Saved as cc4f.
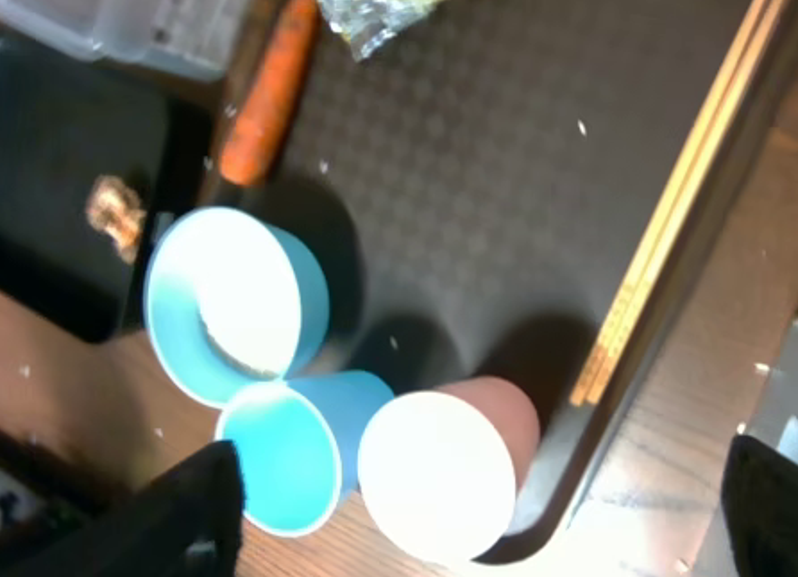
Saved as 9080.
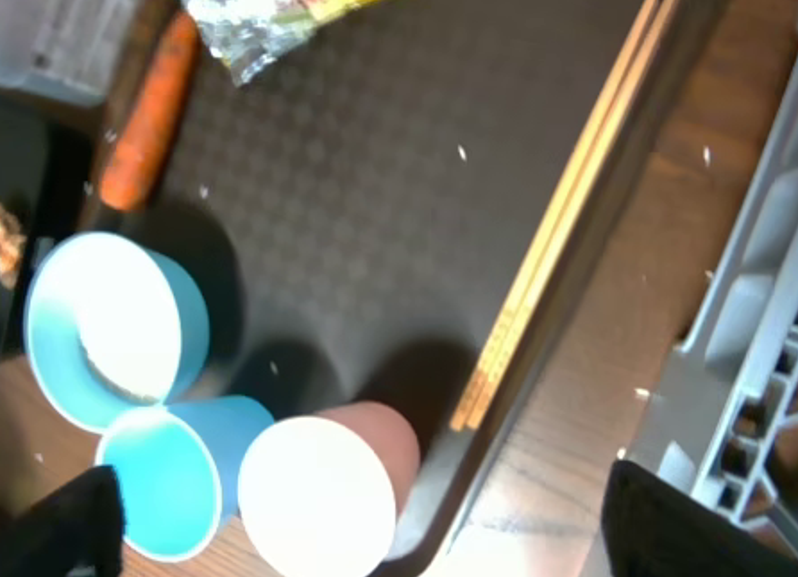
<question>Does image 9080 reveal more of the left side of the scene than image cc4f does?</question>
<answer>no</answer>
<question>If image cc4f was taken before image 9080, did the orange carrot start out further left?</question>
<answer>no</answer>
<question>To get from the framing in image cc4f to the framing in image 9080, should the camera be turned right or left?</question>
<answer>right</answer>
